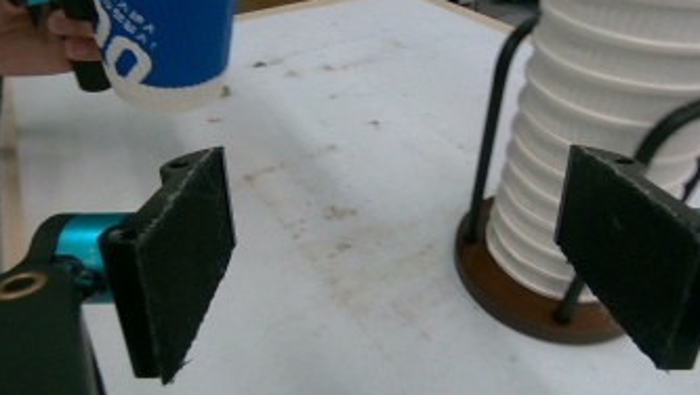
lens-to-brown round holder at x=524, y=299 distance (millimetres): 225
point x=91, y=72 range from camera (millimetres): 294
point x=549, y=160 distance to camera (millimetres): 189
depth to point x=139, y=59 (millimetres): 204
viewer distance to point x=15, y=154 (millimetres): 356
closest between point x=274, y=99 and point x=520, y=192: point x=520, y=192
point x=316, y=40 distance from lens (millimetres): 527
